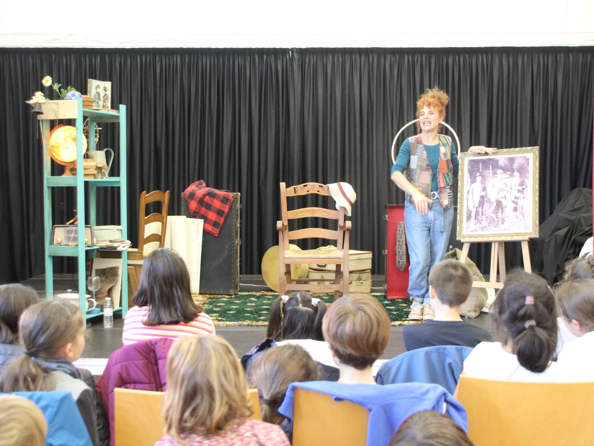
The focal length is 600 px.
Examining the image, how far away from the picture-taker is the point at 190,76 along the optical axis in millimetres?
6549

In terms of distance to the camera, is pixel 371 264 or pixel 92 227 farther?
pixel 371 264

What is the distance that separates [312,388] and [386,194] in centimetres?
540

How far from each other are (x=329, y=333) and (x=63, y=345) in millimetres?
715

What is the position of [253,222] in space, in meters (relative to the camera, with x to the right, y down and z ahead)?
(-0.48, -0.01, 6.66)

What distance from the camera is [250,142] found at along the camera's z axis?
263 inches

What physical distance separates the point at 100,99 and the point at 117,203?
8.57ft

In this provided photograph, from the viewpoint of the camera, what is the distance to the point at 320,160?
6.65 metres

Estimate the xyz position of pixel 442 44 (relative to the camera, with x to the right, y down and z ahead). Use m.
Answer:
(1.57, -1.92, 6.52)

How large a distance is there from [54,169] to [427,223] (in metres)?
4.46

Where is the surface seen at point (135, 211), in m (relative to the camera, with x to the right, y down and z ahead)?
(-1.80, -0.13, 6.68)

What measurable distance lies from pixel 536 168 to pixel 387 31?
3012mm

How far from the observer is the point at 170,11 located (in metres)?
6.55

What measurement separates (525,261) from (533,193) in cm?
50

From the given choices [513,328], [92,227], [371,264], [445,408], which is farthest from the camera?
[371,264]

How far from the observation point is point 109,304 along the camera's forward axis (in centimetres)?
411

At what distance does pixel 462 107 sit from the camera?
21.6 ft

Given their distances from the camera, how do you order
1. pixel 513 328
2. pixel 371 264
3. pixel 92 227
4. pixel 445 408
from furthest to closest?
pixel 371 264
pixel 92 227
pixel 513 328
pixel 445 408

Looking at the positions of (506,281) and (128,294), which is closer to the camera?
(506,281)

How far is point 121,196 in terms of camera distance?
4199 mm

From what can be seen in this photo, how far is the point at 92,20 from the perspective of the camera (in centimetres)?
650

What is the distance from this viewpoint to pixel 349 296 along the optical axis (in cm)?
161

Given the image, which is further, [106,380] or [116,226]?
[116,226]
